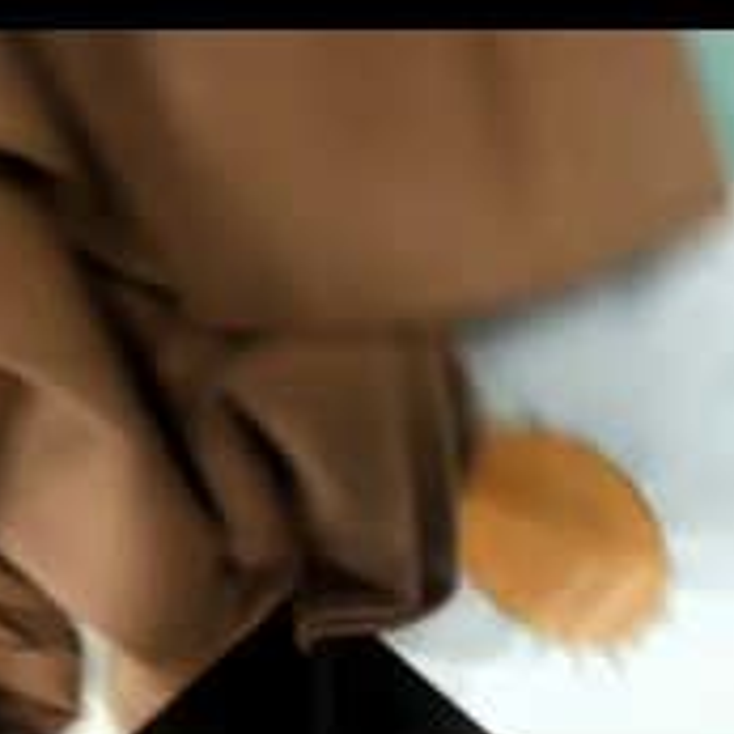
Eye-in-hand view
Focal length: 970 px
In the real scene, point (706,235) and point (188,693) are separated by 9.5 cm, point to point.
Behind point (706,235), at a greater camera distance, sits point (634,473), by 2.0 cm.
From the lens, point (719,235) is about 12.3 cm away.
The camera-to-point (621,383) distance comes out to 13.9 cm.
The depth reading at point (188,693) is 14.1 cm.
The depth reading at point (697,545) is 14.2 cm.
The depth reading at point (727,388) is 13.0 cm.
